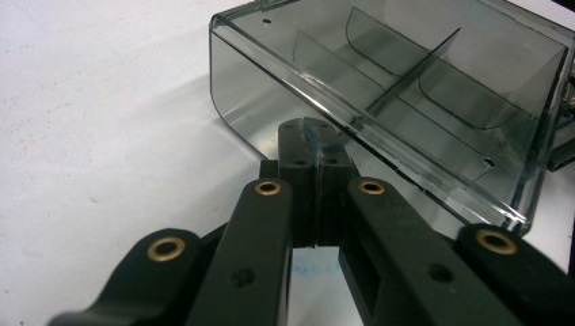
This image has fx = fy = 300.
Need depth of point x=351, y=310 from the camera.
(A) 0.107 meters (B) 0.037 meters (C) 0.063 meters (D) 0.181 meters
(A)

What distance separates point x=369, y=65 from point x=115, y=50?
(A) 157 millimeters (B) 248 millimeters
(A)

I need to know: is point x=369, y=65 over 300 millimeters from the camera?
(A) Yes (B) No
(B)

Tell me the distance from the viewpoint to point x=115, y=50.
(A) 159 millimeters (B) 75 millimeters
(A)

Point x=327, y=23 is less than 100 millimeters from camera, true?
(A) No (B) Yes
(A)

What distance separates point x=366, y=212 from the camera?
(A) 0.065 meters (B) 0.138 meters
(A)

